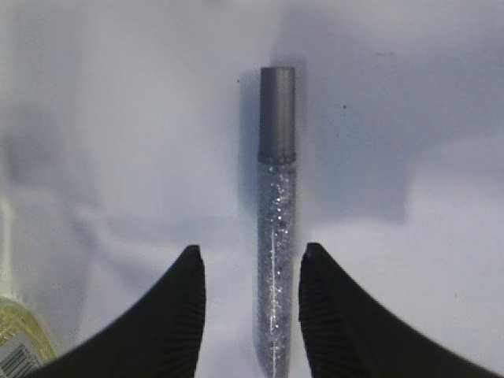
Report fingertip-to-tube near (275,237) range. Measure in centimeters. Leave out the unit.
Answer:
2.2
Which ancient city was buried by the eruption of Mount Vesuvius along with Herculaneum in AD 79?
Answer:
Pompeii was buried by that eruption.
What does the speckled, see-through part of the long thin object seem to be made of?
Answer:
Clear plastic or glass
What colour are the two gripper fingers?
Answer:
The gripper fingers are black.
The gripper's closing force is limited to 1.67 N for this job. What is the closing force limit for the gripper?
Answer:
1.67 N
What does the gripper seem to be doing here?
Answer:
Lining up to grasp a slim object
